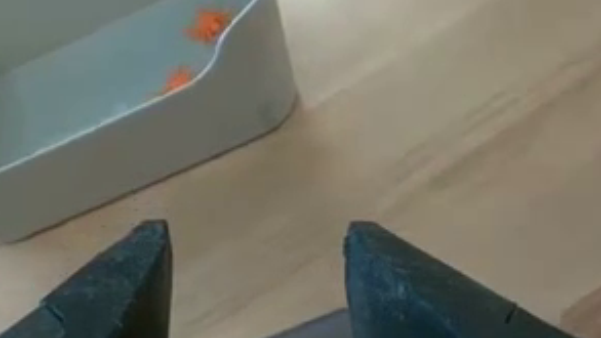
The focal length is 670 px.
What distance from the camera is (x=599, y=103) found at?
28.8 centimetres

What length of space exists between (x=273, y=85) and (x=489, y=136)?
93 millimetres

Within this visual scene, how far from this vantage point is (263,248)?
0.286 m

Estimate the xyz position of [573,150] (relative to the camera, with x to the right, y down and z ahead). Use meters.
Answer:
(0.106, -0.008, 0.279)

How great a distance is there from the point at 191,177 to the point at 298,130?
0.055m

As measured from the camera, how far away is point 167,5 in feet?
1.232

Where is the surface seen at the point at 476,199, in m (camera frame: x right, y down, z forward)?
(0.069, 0.012, 0.277)

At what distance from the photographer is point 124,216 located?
1.021 ft

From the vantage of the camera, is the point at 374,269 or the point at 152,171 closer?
the point at 374,269

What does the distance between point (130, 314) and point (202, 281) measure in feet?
0.707

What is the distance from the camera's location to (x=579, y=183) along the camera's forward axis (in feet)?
0.890

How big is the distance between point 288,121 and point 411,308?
9.44 inches

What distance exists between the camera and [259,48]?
268 millimetres

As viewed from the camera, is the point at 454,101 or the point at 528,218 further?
the point at 454,101

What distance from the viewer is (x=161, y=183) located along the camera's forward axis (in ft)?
1.038

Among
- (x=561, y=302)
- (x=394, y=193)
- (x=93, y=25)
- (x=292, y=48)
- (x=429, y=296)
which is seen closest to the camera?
(x=429, y=296)

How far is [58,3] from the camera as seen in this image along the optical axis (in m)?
0.355

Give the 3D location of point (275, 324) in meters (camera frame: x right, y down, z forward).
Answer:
(-0.011, 0.061, 0.266)

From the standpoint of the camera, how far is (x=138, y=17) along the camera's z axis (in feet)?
1.235

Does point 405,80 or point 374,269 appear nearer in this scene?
point 374,269

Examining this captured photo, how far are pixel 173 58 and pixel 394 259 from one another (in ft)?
0.934

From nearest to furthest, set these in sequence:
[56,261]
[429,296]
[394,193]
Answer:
[429,296] < [394,193] < [56,261]
